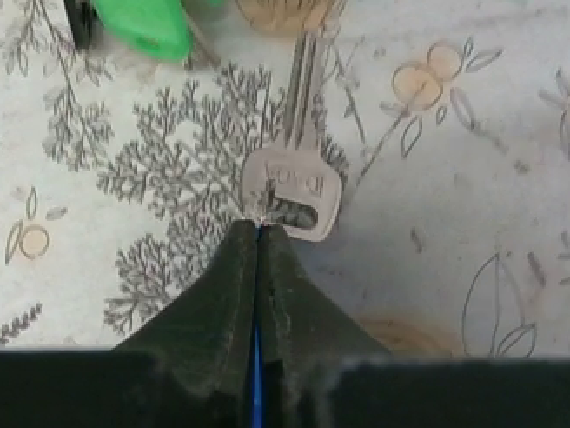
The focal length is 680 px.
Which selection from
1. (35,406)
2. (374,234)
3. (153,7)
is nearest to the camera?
(35,406)

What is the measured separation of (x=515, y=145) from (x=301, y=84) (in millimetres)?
54

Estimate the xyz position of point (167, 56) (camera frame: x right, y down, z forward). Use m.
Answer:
(-0.029, -0.039, 0.164)

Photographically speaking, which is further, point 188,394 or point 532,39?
point 532,39

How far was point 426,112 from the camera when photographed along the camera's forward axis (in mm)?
168

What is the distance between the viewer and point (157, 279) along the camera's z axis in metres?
0.161

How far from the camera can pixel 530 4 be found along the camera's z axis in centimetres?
17.2

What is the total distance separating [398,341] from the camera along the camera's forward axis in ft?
0.521

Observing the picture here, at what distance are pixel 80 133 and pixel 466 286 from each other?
100mm

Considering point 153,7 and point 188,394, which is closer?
point 188,394

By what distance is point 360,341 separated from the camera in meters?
0.088

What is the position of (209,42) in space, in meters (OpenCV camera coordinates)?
(-0.019, -0.044, 0.171)

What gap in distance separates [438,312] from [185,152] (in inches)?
2.79

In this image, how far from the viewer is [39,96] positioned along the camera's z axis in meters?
0.169

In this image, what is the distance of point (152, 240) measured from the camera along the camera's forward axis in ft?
0.534

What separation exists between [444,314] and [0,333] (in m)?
0.103

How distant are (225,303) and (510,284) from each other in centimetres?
8.6

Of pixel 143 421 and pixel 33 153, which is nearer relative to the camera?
pixel 143 421

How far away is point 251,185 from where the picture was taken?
163 mm

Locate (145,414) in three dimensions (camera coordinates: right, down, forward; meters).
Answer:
(-0.007, 0.010, 0.034)

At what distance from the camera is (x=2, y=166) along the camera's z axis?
166 mm

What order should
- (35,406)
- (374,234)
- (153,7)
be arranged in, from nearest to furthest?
(35,406) < (153,7) < (374,234)

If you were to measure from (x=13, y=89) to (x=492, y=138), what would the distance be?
0.396 feet
